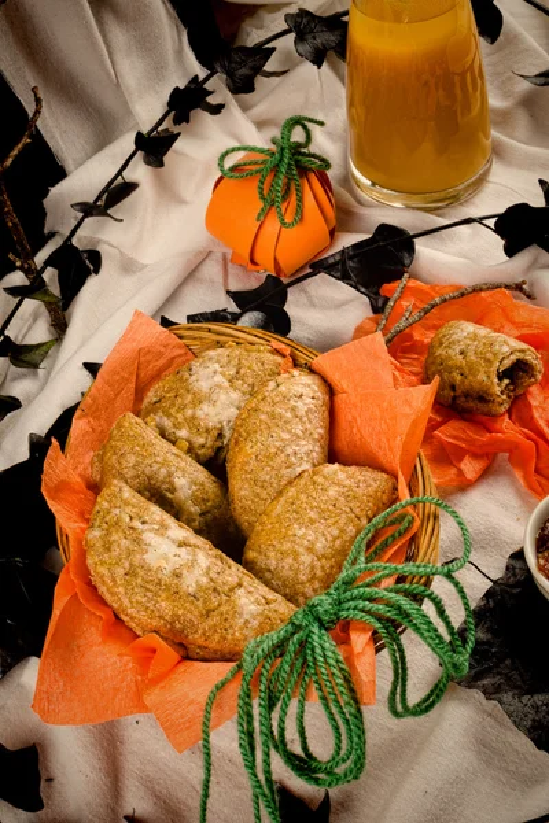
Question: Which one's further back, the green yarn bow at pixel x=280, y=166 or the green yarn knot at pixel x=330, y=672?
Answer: green yarn bow

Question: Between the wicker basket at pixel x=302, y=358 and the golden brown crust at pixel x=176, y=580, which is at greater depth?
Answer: wicker basket

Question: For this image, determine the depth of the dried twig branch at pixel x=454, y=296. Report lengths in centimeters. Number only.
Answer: 85.1

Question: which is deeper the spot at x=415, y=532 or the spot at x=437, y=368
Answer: spot at x=437, y=368

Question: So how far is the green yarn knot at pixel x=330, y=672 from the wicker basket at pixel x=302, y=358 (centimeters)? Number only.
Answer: 23.1

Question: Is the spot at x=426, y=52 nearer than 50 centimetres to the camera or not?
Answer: no

